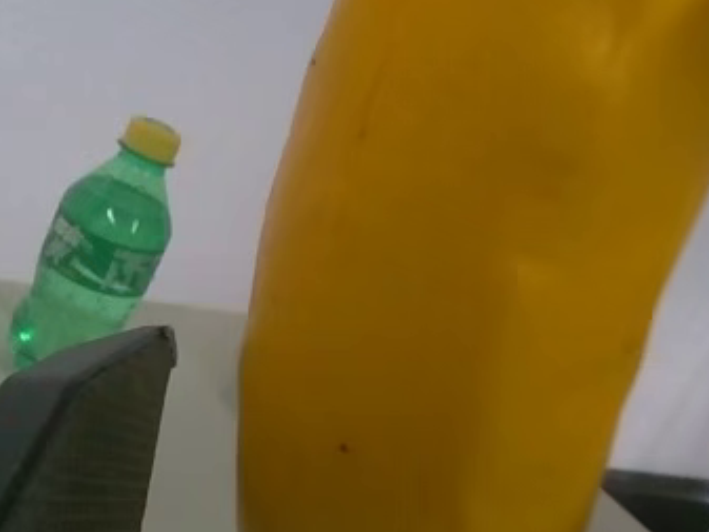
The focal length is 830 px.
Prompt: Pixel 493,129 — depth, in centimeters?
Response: Roughly 6.9 centimetres.

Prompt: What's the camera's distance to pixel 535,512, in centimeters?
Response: 7.6 centimetres from the camera.

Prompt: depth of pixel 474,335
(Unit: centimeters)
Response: 7.0 centimetres.

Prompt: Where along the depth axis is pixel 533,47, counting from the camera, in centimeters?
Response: Pixel 533,47 sits about 6.7 centimetres away.

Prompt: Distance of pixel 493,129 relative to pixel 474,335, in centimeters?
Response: roughly 1.7 centimetres

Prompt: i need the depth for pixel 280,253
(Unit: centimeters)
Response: It's 8.1 centimetres away.

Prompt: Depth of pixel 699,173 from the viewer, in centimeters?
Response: It's about 7.5 centimetres away.

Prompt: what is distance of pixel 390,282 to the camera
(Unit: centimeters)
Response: Estimated at 7.3 centimetres.

